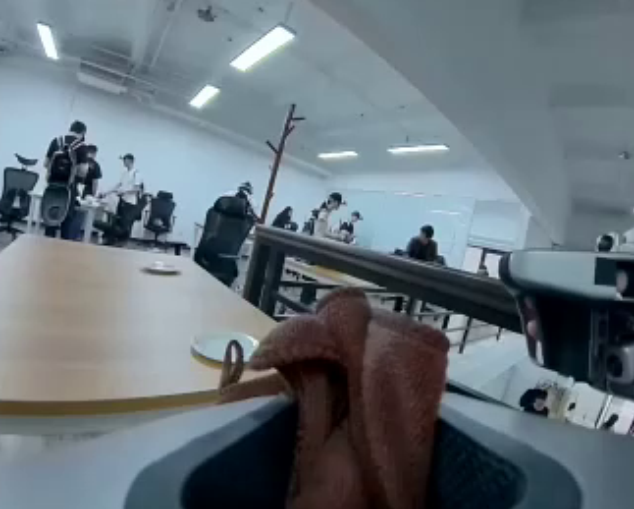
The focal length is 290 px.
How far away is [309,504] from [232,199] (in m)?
2.64

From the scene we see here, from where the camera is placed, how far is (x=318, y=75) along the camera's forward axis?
4.08 metres

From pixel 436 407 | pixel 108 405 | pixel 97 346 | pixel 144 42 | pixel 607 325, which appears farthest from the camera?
pixel 144 42

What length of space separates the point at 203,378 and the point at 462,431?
1.623 ft

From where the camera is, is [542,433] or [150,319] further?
[150,319]

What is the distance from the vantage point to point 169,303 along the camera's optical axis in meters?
0.79

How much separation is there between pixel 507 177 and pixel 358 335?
3.43 m

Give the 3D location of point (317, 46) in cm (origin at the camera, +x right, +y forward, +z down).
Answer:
(-4.7, 337.3, -271.1)

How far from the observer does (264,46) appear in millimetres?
2659

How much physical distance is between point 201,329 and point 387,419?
671 mm

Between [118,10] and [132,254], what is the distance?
4045mm

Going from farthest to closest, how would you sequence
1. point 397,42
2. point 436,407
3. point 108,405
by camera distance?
point 397,42
point 108,405
point 436,407

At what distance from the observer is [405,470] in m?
0.08

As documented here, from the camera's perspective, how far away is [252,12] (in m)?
3.02

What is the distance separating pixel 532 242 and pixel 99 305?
5.38 m

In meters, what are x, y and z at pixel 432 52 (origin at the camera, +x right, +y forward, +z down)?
(0.647, 1.416, -1.172)

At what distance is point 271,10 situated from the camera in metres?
2.94

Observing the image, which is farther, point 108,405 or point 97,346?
point 97,346

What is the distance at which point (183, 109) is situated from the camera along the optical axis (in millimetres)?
5311

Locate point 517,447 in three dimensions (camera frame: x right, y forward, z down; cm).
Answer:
(5.0, 5.8, 5.0)

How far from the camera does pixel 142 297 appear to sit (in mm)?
774

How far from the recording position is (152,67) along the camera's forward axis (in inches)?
176.74

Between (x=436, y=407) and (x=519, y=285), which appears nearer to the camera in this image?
(x=436, y=407)
